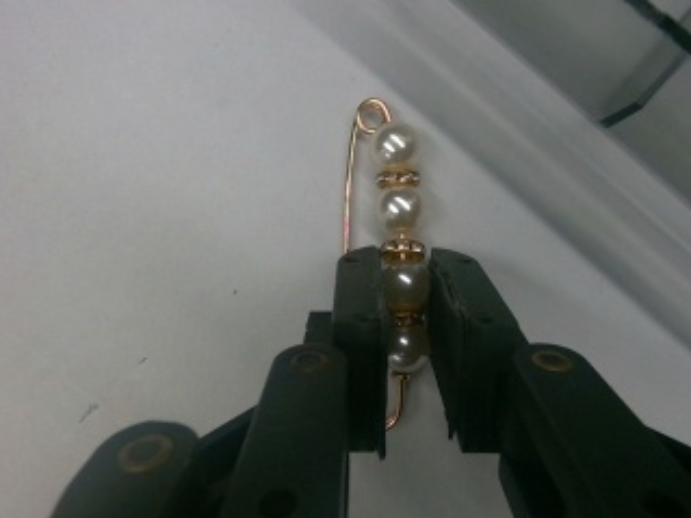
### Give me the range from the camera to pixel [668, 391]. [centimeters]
10.5 centimeters.

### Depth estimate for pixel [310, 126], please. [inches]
4.4 inches.

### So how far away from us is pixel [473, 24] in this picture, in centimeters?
10.7 centimeters.

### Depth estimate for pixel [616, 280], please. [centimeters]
10.6 centimeters.

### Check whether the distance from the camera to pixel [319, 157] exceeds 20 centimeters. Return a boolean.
False

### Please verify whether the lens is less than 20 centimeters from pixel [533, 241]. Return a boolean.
True

